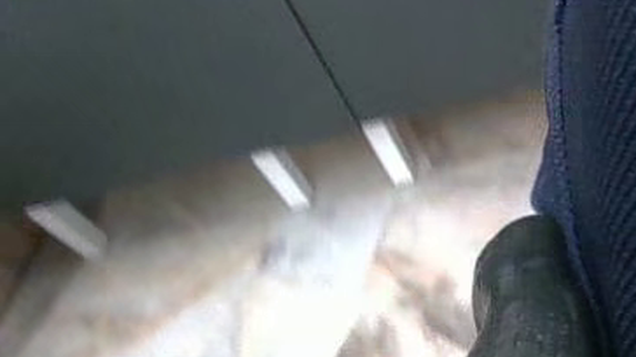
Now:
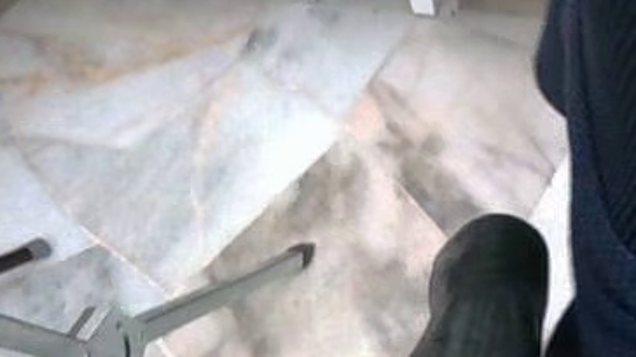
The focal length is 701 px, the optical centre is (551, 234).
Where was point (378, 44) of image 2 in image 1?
[373, 221]
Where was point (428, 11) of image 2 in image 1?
[407, 178]
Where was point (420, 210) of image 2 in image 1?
[449, 346]
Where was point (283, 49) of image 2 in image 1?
[294, 253]
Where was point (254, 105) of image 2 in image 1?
[281, 307]
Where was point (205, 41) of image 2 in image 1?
[225, 269]
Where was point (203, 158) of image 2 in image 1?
out of view
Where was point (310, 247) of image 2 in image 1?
out of view
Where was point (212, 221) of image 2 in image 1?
out of view
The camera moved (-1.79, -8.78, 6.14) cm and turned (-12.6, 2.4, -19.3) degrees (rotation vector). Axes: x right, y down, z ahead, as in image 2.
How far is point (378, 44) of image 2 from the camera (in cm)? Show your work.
Match in image 1: (373, 221)
Lens distortion: small
With the camera's turn undone = (373, 221) rotated by (12.6, -2.4, 19.3) degrees = (376, -2)
Disparity in y = -2 - 44 = -46 px
Pixels from centre = -2 - 234 = -236 px
Depth = (focal length * move down - pixels from centre * move ahead) / disparity = (701 * (-8.78) - (-236) * 6.14) / (-46) = (-6154.78 - (-1449.04)) / (-46) = -4705.74 / (-46) = 102.3 cm
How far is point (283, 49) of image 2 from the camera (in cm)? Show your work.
Match in image 1: (294, 253)
Lens distortion: small
With the camera's turn undone = (294, 253) rotated by (12.6, -2.4, 19.3) degrees = (287, 3)
Disparity in y = 3 - 49 = -46 px
Pixels from centre = 3 - 234 = -231 px
Depth = (focal length * move down - pixels from centre * move ahead) / disparity = (701 * (-8.78) - (-231) * 6.14) / (-46) = (-6154.78 - (-1418.34)) / (-46) = -4736.44 / (-46) = 103.0 cm
